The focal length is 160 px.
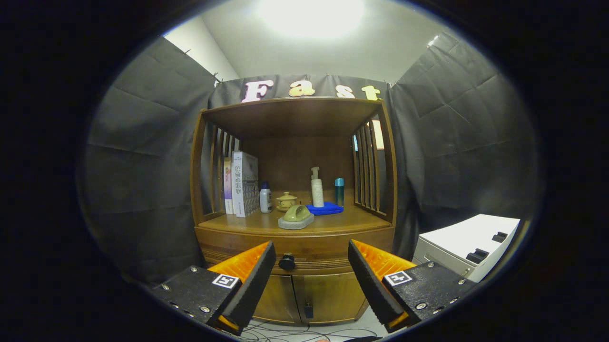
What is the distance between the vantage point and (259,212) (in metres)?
0.565

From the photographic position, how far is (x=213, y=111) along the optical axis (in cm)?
36.1

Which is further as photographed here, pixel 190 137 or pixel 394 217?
pixel 190 137

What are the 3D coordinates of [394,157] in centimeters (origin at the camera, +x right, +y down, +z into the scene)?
(21.4, -5.5, 34.5)

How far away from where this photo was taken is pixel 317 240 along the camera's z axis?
1.096ft

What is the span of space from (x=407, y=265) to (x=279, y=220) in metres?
0.346

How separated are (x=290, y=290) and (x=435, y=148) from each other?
124.9 cm

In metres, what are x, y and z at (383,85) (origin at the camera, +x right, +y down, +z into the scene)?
(0.776, -1.092, 1.205)

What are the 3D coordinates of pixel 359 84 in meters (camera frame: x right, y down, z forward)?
(0.496, -1.040, 1.199)

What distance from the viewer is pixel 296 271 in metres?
0.314

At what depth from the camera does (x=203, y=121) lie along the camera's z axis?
0.366 metres

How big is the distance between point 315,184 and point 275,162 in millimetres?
225

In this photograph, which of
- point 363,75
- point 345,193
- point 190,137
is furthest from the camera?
point 363,75

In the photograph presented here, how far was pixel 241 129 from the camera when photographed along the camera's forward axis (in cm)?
54.7

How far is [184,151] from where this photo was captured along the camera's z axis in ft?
2.572

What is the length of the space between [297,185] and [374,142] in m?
0.396

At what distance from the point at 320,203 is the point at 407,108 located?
1262mm

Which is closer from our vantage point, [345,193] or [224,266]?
[224,266]

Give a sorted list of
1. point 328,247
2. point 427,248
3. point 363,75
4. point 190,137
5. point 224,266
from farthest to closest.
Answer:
1. point 363,75
2. point 190,137
3. point 427,248
4. point 328,247
5. point 224,266

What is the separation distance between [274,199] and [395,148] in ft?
3.538

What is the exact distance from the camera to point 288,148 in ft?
2.301

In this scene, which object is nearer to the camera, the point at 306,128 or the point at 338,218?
the point at 338,218

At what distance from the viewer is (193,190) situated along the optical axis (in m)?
0.336
